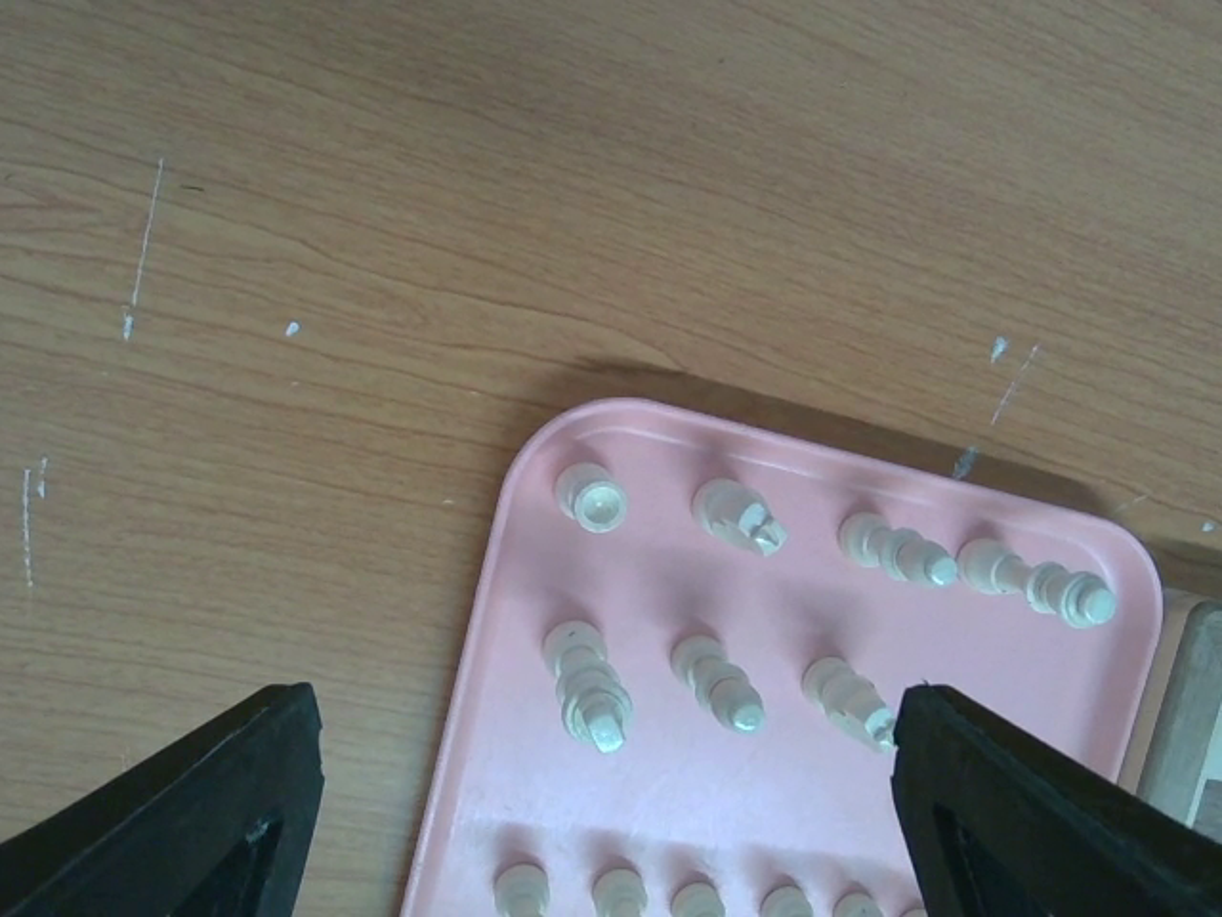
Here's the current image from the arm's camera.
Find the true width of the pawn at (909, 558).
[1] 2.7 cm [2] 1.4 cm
2
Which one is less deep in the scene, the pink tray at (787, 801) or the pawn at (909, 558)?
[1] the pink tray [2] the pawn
2
